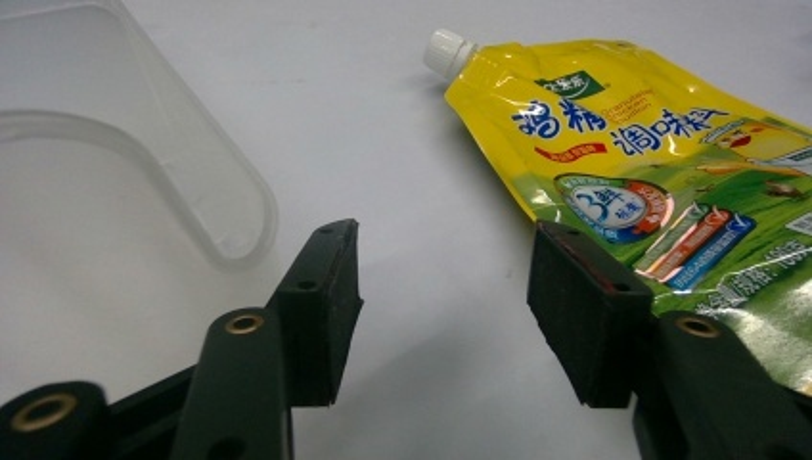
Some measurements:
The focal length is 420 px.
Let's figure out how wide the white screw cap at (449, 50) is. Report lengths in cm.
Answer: Approx. 2.0 centimeters
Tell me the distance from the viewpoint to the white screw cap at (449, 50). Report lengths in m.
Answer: Approx. 0.200 meters
